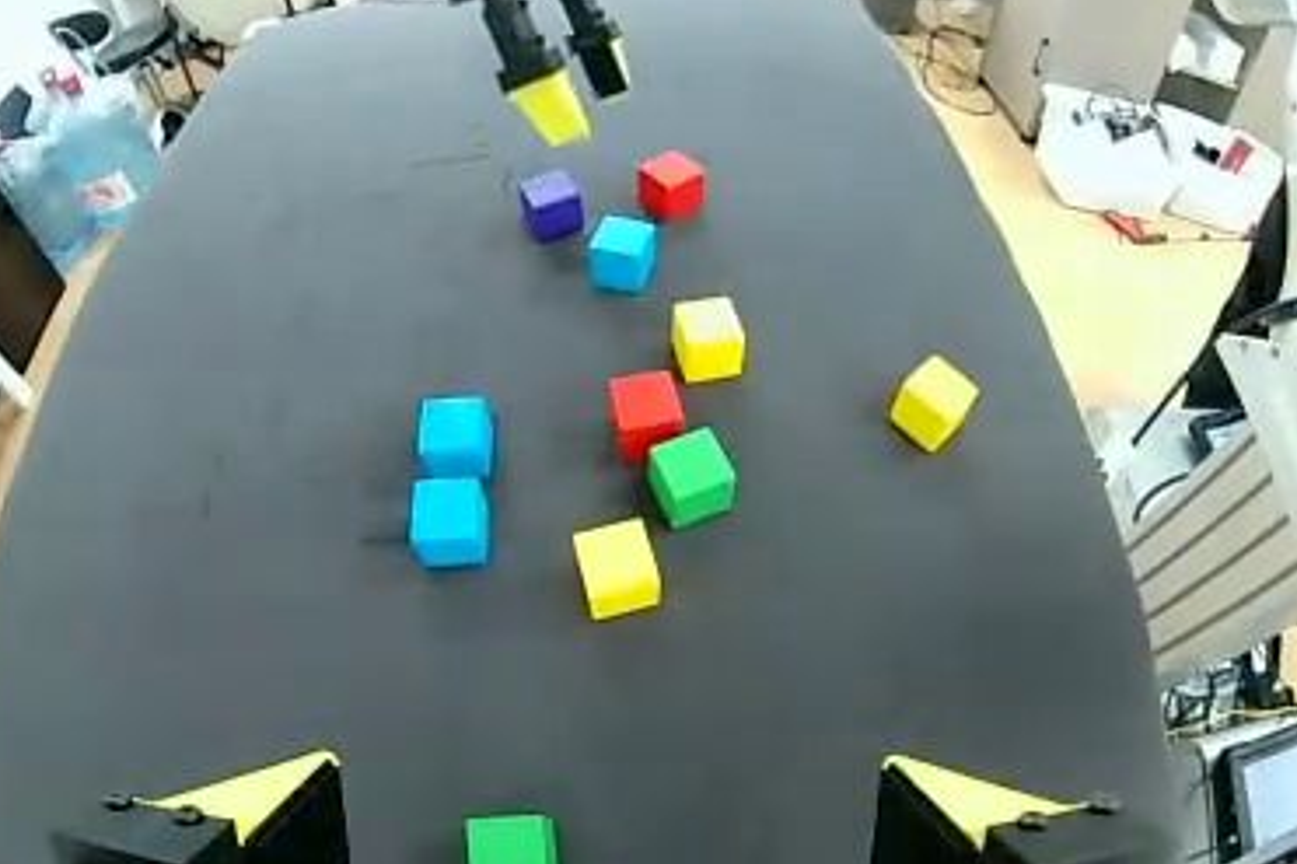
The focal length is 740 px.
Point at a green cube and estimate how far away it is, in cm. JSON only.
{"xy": [693, 480], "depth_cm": 32.6}
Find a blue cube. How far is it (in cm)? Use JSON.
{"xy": [445, 501], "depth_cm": 33.0}
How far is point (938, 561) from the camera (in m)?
0.331
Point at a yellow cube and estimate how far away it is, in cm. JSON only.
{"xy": [617, 561], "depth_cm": 31.2}
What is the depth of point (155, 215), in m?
0.505
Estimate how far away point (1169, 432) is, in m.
0.840
